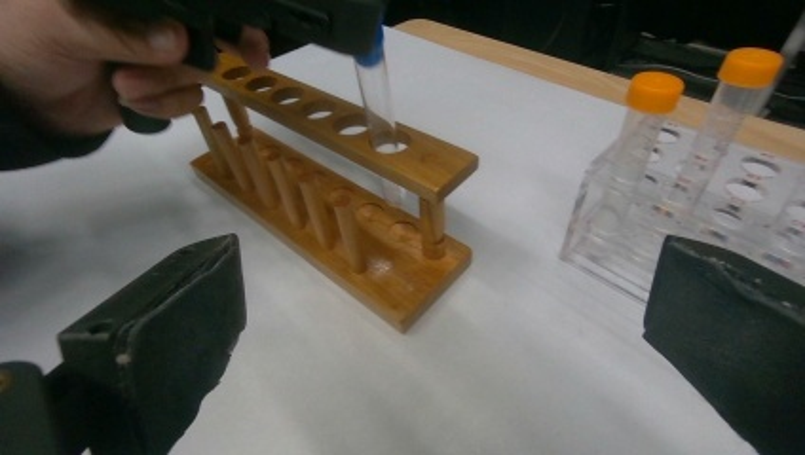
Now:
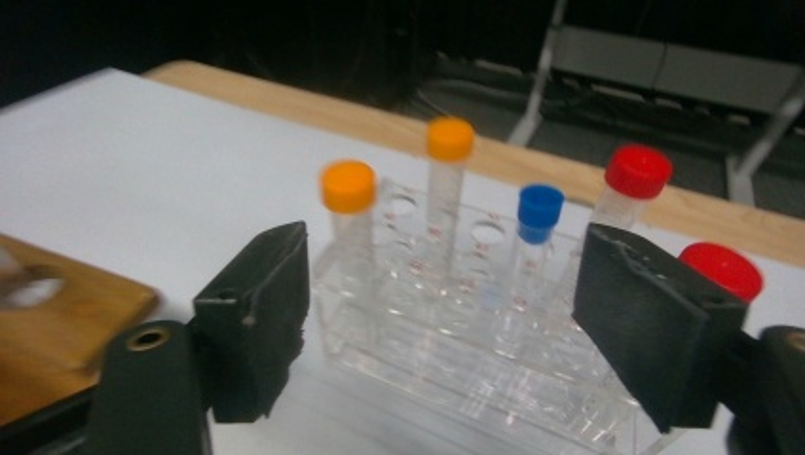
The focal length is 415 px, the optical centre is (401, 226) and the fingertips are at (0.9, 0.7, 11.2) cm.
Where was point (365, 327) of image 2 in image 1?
[612, 231]
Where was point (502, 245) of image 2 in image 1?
[776, 179]
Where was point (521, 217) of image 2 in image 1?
out of view
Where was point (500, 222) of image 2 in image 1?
[775, 161]
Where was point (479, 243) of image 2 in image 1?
[750, 174]
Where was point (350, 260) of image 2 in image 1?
[624, 161]
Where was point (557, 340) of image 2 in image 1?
out of view
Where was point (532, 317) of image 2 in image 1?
out of view
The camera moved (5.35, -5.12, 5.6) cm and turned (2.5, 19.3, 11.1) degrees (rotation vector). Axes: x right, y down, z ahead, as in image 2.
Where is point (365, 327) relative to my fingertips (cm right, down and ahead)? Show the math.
Same point in image 1: (612, 231)
Lens distortion: small
Corrected for the turn = (612, 231) rotated by (-2.5, -19.3, -11.1) degrees = (457, 224)
Shift in y = 224 − 327 = -103 px
Pixels from centre = 224 − 226 = -2 px
Depth = (focal length × move down − pixels from centre × move ahead) ÷ shift = (415 × (-5.12) − (-2) × 5.6) ÷ (-103) = (-2124.8 − (-11.2)) ÷ (-103) = -2113.6 ÷ (-103) = 20.5 cm
Right of the camera = (x − centre x) × depth ÷ focal length = (365 − 401) × 20.5 ÷ 415 = -1.8 cm
Down from the camera = (y − centre y) × depth ÷ focal length = (327 − 226) × 20.5 ÷ 415 = 5.0 cm
Offset = (right, down, depth) − fingertips = (-1.8, 5.0, 20.5) − (0.9, 0.7, 11.2) = (-2.7, 4.3, 9.3) cm
Between the fingers? no
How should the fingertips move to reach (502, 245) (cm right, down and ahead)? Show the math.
Same point in image 1: (776, 179)
Lens distortion: small
Corrected for the turn = (776, 179) rotated by (-2.5, -19.3, -11.1) degrees = (564, 159)
Shift in y = 159 − 245 = -86 px
Pixels from centre = 159 − 226 = -67 px
Depth = (focal length × move down − pixels from centre × move ahead) ÷ shift = (415 × (-5.12) − (-67) × 5.6) ÷ (-86) = (-2124.8 − (-375.2)) ÷ (-86) = -1749.6 ÷ (-86) = 20.3 cm
Right of the camera = (x − centre x) × depth ÷ focal length = (502 − 401) × 20.3 ÷ 415 = 4.9 cm
Down from the camera = (y − centre y) × depth ÷ focal length = (245 − 226) × 20.3 ÷ 415 = 0.9 cm
Offset = (right, down, depth) − fingertips = (4.9, 0.9, 20.3) − (0.9, 0.7, 11.2) = (4.0, 0.2, 9.1) cm
Between the fingers? no
